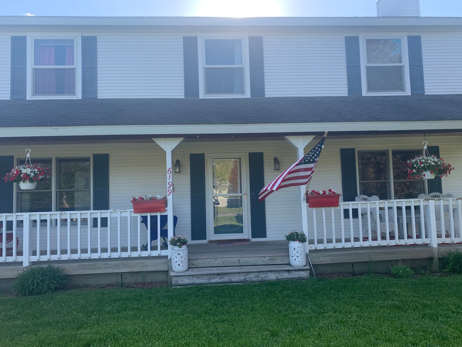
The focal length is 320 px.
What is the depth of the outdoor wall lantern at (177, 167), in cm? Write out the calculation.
Opposite edges: (177, 158), (177, 173)
Actual size ≈ 30.3 cm
Apparent size = 173 − 158 = 15 px
Depth = focal length × actual size ÷ apparent size = 320 × 30.3 ÷ 15 = 646.4 cm
